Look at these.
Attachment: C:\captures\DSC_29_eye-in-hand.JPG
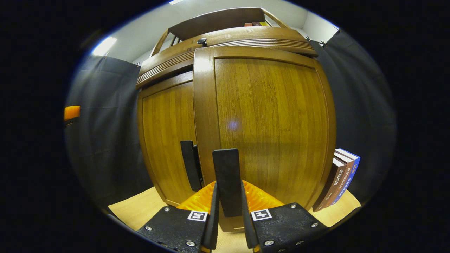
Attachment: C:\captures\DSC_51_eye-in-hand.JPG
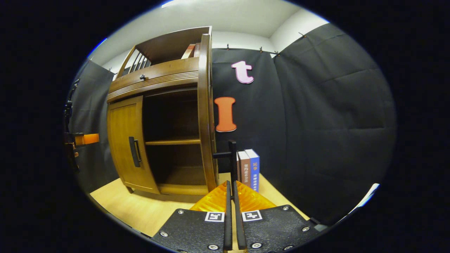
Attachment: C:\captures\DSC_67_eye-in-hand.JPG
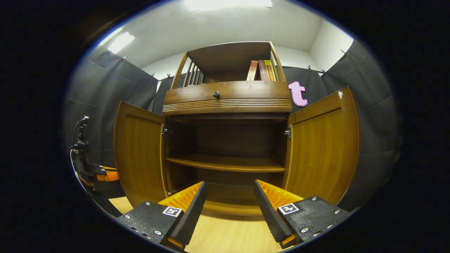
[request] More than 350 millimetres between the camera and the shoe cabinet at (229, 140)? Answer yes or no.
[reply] yes
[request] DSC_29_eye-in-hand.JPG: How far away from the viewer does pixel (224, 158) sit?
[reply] ~119 millimetres
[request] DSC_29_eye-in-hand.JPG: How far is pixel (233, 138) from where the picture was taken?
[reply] ~165 millimetres
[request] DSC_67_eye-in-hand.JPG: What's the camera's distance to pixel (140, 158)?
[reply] ~361 millimetres
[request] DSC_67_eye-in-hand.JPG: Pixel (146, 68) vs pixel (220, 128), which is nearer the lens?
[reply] pixel (220, 128)
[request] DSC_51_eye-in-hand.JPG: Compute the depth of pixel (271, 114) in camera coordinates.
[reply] ~957 millimetres
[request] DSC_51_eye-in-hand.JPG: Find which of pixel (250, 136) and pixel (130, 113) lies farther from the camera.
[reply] pixel (250, 136)
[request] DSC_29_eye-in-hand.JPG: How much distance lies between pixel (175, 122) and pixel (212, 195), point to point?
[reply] ~174 millimetres
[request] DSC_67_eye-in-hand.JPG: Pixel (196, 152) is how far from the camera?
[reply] ~899 millimetres
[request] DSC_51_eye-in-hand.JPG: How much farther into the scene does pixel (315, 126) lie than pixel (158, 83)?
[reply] ~361 millimetres
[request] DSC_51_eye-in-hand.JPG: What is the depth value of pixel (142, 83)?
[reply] ~297 millimetres
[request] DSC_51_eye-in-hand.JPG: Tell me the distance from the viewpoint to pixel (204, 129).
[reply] ~300 millimetres
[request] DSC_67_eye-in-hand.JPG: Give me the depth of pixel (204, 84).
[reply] ~484 millimetres
